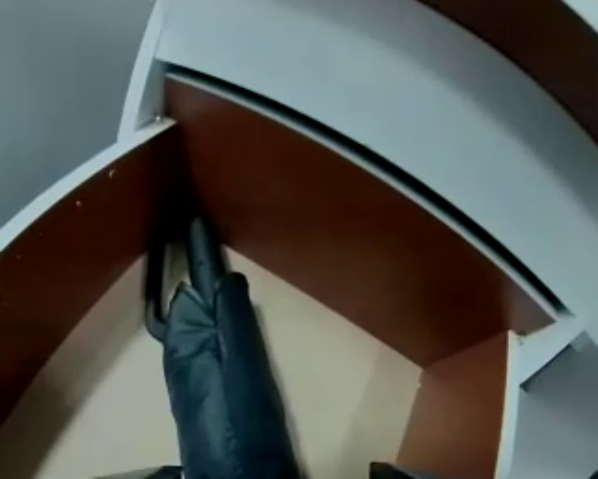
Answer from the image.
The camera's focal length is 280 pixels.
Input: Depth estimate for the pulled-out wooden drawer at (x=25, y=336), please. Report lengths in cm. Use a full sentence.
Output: The pulled-out wooden drawer at (x=25, y=336) is at a depth of 12.4 centimeters.
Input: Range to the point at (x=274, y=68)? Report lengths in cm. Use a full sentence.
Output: The point at (x=274, y=68) appears at a camera distance of 15.0 centimeters.
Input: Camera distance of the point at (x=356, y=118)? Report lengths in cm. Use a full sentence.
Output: The point at (x=356, y=118) sits 14.8 centimeters from the camera.
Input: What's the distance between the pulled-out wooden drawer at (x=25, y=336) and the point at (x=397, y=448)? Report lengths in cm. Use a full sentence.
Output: The 3D distance between the pulled-out wooden drawer at (x=25, y=336) and the point at (x=397, y=448) comes to 29.0 centimeters.
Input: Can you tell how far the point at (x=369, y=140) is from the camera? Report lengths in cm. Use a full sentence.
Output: Looking through the camera, the point at (x=369, y=140) is about 15.0 centimeters away.
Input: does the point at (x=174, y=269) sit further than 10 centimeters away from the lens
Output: Yes
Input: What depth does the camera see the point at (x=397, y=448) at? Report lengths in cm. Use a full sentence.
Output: The point at (x=397, y=448) lies at roughly 18.4 centimeters from the camera.
